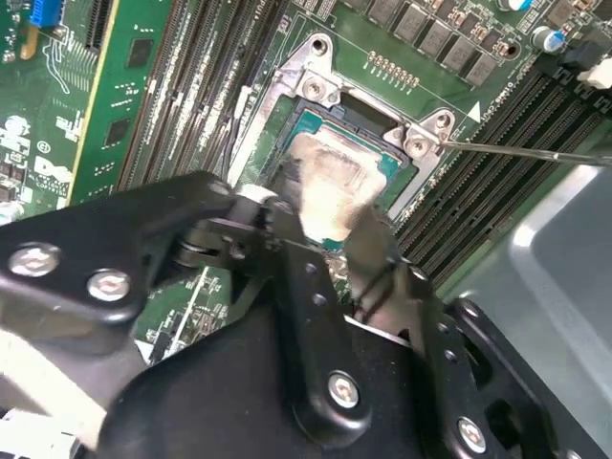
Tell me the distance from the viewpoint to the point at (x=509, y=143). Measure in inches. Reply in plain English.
The image puts the point at (x=509, y=143) at a depth of 6.0 in.
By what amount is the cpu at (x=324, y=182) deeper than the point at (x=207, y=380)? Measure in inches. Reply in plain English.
Taking the point at (x=207, y=380) as the reference, the cpu at (x=324, y=182) is farther away by 3.8 in.
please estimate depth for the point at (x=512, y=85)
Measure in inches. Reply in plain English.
The depth at the point at (x=512, y=85) is 5.6 in.
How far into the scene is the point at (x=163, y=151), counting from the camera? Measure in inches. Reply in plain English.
The point at (x=163, y=151) appears at a camera distance of 6.1 in.
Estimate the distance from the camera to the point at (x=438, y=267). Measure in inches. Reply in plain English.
From where the picture was taken, the point at (x=438, y=267) is about 7.4 in away.
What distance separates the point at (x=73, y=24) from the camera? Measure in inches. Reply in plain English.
Seen from the camera, the point at (x=73, y=24) lies at a depth of 5.2 in.
